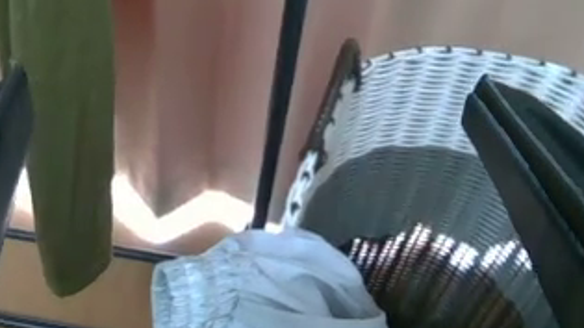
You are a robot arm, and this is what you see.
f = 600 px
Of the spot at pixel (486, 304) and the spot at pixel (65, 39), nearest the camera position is the spot at pixel (65, 39).
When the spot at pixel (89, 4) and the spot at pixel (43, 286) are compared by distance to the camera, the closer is the spot at pixel (89, 4).
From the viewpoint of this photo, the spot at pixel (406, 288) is 88 cm away.
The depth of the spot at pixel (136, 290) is 87 cm.
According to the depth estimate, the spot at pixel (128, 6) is 77 cm from the camera.
